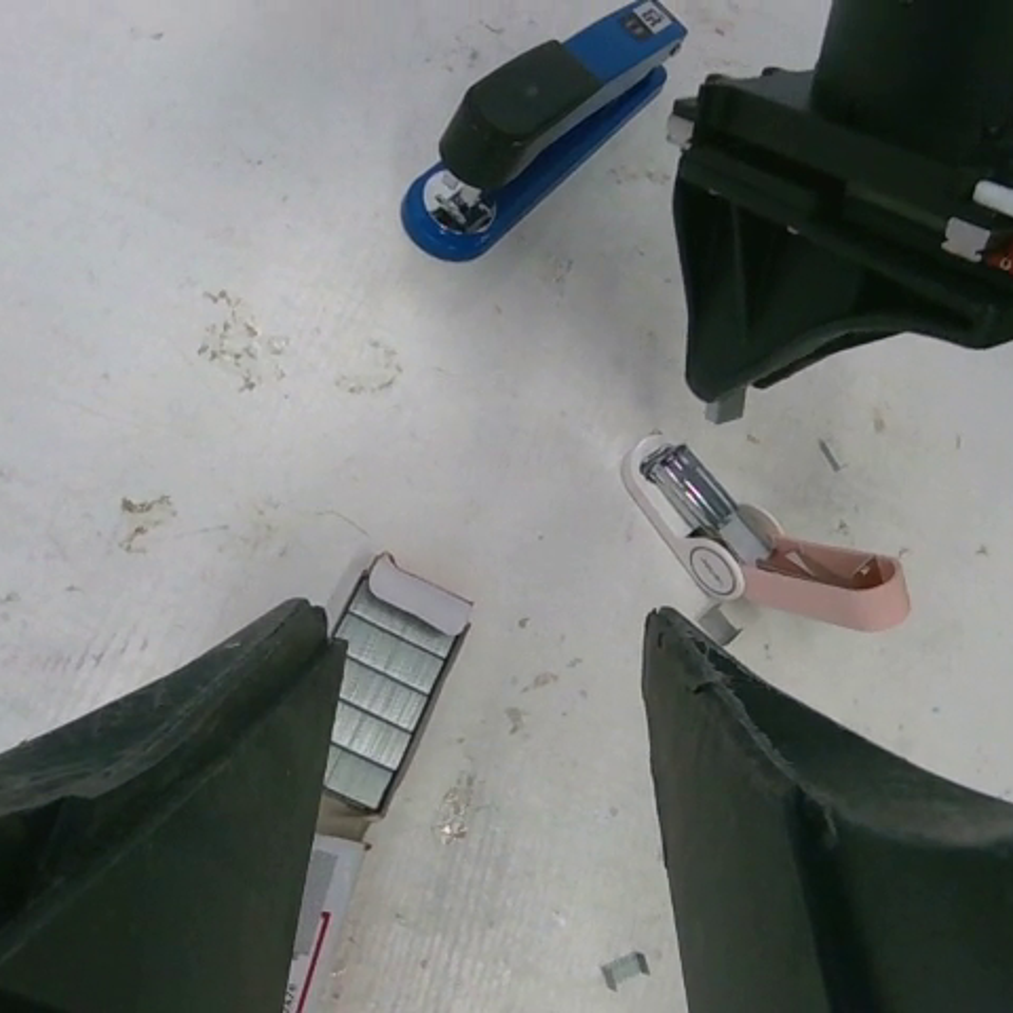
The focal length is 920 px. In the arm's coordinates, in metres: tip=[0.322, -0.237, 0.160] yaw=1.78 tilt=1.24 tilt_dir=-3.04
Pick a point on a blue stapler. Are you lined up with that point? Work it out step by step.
Blue stapler: pixel (566, 93)
Where the gripper would land if it went straight down: (345, 723)
Error right in the picture ~ 0.052 m
Error up in the picture ~ 0.211 m
Picture right, in the arm's axes = (cos(yaw), sin(yaw)) = (cos(1.78), sin(1.78)) = (-0.208, 0.978)
Picture up, in the arm's axes = (-sin(yaw), cos(yaw)) = (-0.978, -0.208)
Move = error right * picture right + error up * picture up = 0.052 * (-0.208, 0.978) + 0.211 * (-0.978, -0.208) = (-0.217, 0.007) m
New position = tip + move = (0.322, -0.237) + (-0.217, 0.007) = (0.105, -0.230) m
Distance to move = sqrt((-0.217)**2 + 0.007**2) = 0.217 m
Lined up (within 0.02 m)? 0.217 >= 0.02, so no
